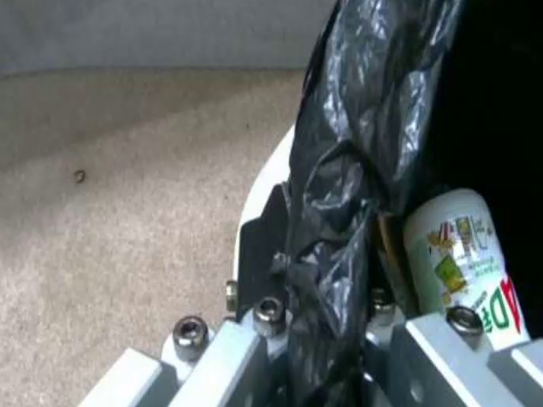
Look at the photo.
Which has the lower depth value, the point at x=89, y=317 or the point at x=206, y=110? the point at x=89, y=317
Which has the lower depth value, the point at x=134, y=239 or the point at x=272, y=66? the point at x=134, y=239
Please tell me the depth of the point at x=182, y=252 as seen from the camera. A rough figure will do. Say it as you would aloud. forty-three centimetres
